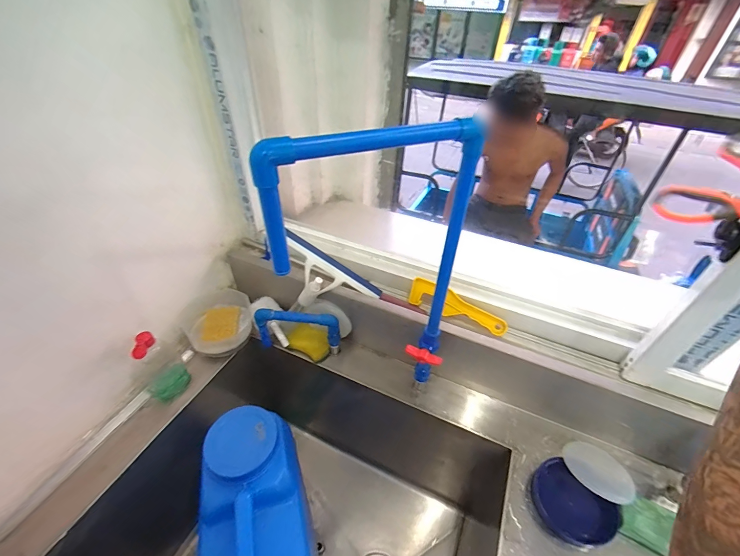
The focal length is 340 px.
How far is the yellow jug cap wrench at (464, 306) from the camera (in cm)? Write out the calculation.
Edge pixels: (410, 288), (507, 326)
Physical size parallel to the image plane ≈ 21.1 cm
Apparent size = √((507 − 410)² + (326 − 288)²) = 104 px
Depth = focal length × physical size / apparent size = 340 × 21.1 / 104 = 69.0 cm
